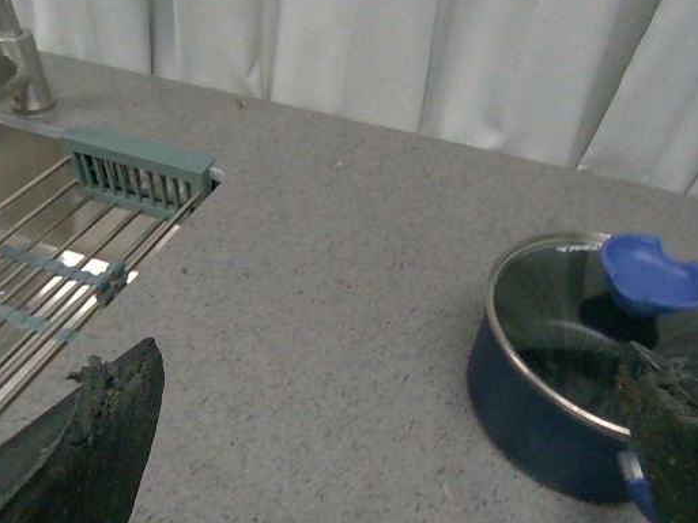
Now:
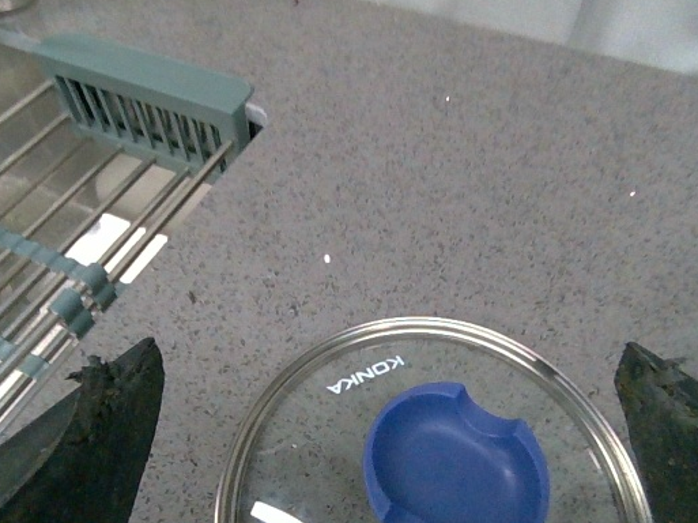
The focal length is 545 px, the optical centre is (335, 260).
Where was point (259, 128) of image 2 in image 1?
[218, 183]
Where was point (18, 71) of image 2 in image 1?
[40, 152]
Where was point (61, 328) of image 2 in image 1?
[90, 305]
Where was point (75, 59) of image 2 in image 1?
[90, 141]
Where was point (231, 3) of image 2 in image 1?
[196, 106]
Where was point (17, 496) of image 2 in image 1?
on the gripper
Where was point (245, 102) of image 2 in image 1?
[210, 167]
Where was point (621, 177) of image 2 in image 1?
[441, 205]
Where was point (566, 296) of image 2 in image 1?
[404, 265]
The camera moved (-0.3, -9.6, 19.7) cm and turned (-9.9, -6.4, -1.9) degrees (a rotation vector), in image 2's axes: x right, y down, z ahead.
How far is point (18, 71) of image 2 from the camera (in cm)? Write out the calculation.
In image 1: (40, 152)
Lens distortion: small
Without the rotation = (40, 152) rotated by (9.9, 6.4, 1.9) degrees = (107, 49)
Disparity in x = 107 − 18 = 89 px
Pixels from centre = 107 − 335 = -228 px
Depth = (focal length × move right − pixels from centre × move ahead) ÷ disparity = (545 × (-0.3) − (-228) × 19.7) ÷ 89 = (-163.5 − (-4491.6)) ÷ 89 = 4328.1 ÷ 89 = 48.6 cm
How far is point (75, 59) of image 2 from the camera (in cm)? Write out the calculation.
In image 1: (90, 141)
Lens distortion: small
Without the rotation = (90, 141) rotated by (9.9, 6.4, 1.9) degrees = (155, 38)
Disparity in x = 155 − 75 = 80 px
Pixels from centre = 155 − 335 = -180 px
Depth = (focal length × move right − pixels from centre × move ahead) ÷ disparity = (545 × (-0.3) − (-180) × 19.7) ÷ 80 = (-163.5 − (-3546)) ÷ 80 = 3382.5 ÷ 80 = 42.3 cm
